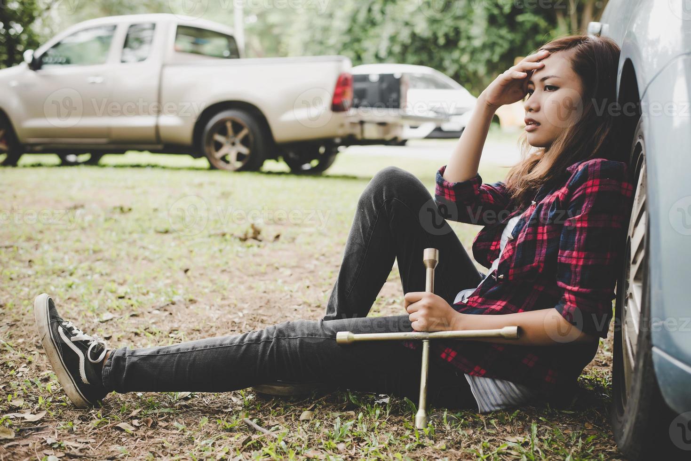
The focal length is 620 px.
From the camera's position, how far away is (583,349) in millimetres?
1767

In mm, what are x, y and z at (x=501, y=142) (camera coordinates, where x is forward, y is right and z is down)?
(14617, 3695, -2087)

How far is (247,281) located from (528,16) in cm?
1668

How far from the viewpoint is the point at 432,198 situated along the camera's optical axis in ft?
7.03

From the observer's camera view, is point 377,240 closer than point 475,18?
Yes

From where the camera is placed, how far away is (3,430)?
1920 mm

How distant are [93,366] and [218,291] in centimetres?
146

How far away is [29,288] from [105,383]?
1.75 metres

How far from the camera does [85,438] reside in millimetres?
1899

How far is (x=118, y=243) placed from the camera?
434cm

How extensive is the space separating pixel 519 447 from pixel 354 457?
48 centimetres

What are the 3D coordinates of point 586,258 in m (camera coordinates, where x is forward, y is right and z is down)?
(1.60, 0.62, 0.07)

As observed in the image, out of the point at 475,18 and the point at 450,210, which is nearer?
the point at 450,210

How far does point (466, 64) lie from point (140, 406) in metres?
19.4

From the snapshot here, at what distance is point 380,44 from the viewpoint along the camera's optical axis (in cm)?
2108

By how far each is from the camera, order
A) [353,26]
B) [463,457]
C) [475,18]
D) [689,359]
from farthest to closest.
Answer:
[353,26] > [475,18] > [463,457] > [689,359]

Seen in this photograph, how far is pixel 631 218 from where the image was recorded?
161 centimetres

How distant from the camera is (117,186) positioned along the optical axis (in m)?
6.39

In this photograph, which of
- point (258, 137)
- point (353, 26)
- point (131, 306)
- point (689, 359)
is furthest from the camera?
point (353, 26)

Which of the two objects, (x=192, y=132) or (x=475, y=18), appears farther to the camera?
(x=475, y=18)

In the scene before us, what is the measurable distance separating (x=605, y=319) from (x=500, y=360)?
32 cm

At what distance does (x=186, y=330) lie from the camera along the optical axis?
9.48 feet

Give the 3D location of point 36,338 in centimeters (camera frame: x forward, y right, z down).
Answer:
(273, -137, 48)
